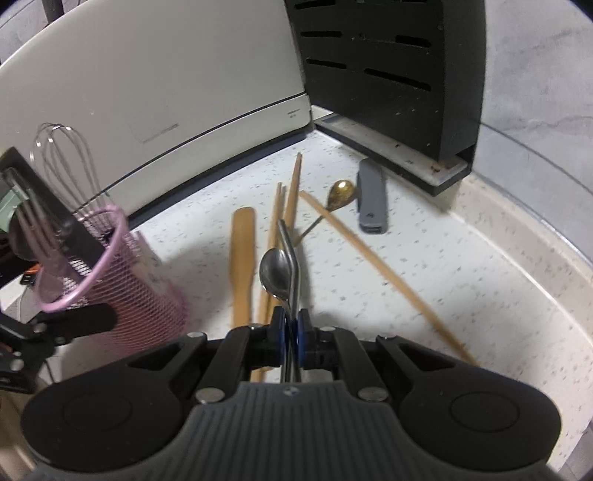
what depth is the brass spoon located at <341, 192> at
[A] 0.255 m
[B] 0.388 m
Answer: A
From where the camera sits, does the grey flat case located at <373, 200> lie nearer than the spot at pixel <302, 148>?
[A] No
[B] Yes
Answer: B
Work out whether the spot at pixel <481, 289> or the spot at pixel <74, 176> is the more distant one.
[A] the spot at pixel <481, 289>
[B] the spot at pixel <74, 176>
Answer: B
